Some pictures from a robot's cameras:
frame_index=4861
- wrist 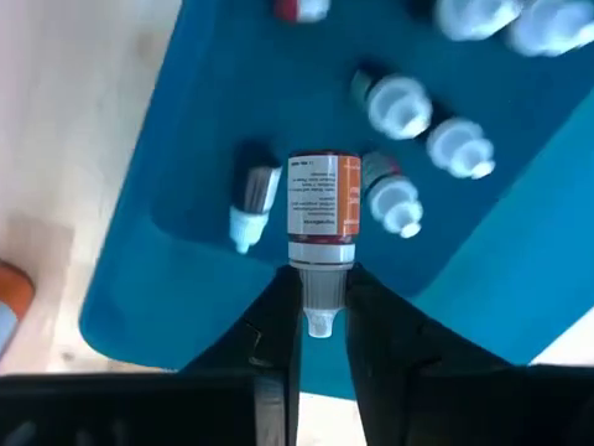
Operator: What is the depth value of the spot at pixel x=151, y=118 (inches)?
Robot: Around 6.4 inches.
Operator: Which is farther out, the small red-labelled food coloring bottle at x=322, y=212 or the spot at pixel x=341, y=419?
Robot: The spot at pixel x=341, y=419.
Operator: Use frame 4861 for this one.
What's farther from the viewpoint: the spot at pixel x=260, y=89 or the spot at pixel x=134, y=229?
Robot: The spot at pixel x=134, y=229.
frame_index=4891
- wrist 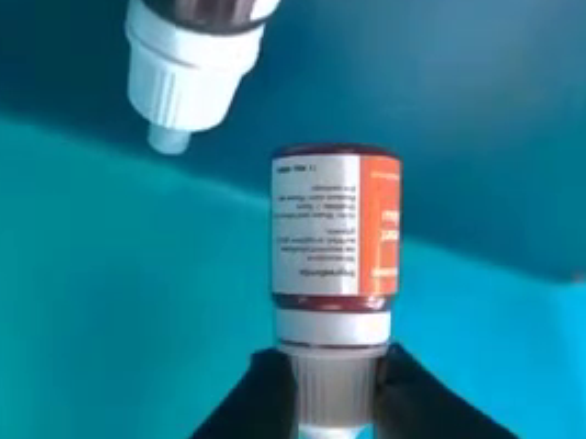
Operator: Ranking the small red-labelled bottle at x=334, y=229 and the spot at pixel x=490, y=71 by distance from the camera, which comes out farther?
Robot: The spot at pixel x=490, y=71.
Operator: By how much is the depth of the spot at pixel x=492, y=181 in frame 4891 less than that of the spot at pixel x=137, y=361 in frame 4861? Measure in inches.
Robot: 3.8 inches.
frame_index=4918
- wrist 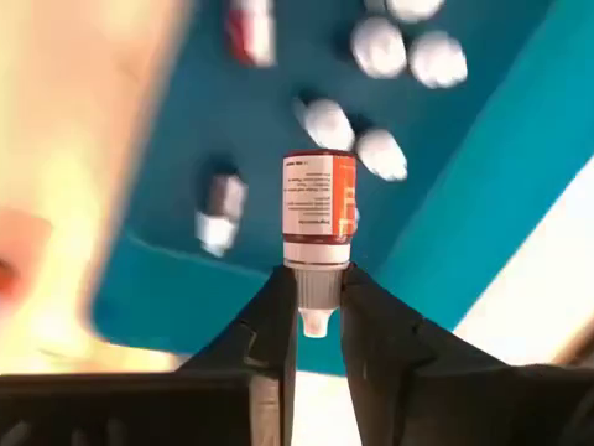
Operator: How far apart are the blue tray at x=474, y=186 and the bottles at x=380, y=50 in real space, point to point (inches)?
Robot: Around 5.3 inches.
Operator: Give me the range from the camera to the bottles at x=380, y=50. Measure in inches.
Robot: Around 6.4 inches.
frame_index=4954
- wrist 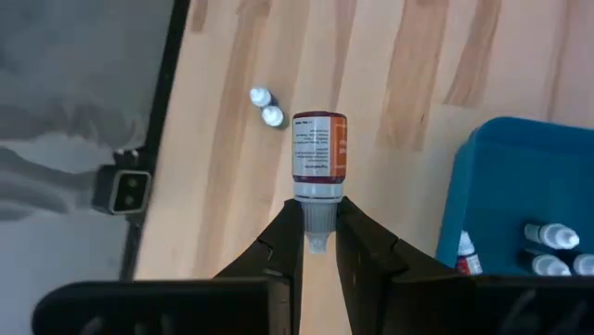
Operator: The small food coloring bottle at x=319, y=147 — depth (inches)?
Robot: Around 4.0 inches.
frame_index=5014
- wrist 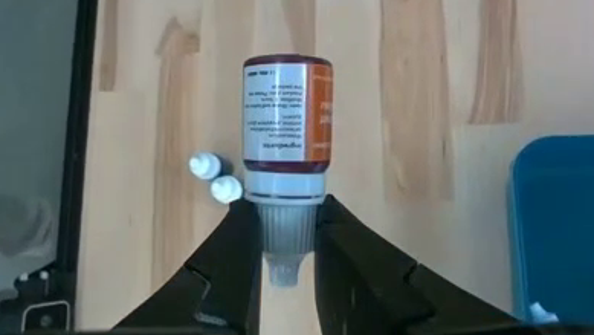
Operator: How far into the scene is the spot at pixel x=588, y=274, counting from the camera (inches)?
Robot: Around 11.8 inches.
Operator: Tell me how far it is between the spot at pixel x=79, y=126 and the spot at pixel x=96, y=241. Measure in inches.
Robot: Around 3.7 inches.
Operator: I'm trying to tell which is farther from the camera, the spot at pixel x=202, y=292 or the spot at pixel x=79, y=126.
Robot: The spot at pixel x=79, y=126.
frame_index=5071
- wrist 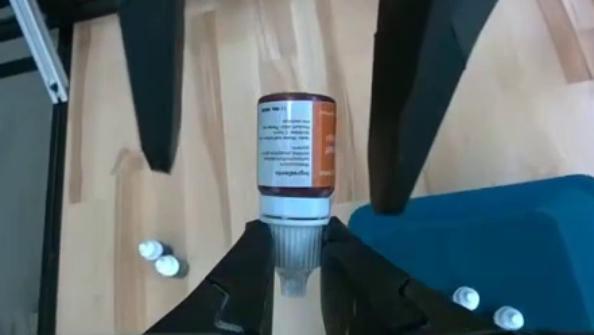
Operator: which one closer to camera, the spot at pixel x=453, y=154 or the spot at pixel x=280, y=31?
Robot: The spot at pixel x=453, y=154.
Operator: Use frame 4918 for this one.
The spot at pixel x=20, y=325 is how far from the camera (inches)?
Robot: Around 9.0 inches.
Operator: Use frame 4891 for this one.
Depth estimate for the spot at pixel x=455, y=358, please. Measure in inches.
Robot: Around 6.2 inches.
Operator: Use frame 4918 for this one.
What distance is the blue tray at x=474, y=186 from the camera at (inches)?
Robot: Around 10.3 inches.
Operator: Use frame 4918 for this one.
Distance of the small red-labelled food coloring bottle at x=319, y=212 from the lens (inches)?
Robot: Around 3.9 inches.
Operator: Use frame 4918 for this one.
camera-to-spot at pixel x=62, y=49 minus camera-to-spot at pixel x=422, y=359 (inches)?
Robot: Around 4.1 inches.
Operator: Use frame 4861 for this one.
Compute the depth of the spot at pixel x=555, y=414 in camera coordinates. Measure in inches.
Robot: Around 1.4 inches.
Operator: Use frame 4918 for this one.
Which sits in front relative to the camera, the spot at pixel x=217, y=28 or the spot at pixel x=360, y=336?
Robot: The spot at pixel x=360, y=336.
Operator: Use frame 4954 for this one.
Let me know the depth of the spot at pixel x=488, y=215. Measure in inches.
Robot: Around 10.5 inches.
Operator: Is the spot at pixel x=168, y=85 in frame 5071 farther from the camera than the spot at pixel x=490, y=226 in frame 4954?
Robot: No.
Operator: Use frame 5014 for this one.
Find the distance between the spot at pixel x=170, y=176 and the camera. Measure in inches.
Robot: Around 14.4 inches.
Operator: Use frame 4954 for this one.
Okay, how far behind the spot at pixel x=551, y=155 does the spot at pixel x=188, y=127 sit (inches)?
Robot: Around 3.0 inches.
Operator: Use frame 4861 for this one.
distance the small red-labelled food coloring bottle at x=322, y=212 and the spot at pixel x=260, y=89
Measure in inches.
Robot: Around 3.4 inches.
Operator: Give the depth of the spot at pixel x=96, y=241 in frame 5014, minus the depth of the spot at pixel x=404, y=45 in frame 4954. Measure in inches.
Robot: 3.2 inches.
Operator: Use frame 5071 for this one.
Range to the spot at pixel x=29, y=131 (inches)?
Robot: Around 57.8 inches.
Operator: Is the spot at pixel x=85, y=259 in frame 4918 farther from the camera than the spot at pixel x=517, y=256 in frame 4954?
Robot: No.
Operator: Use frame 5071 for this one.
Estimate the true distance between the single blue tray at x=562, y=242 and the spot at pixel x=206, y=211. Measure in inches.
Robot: Around 12.3 inches.
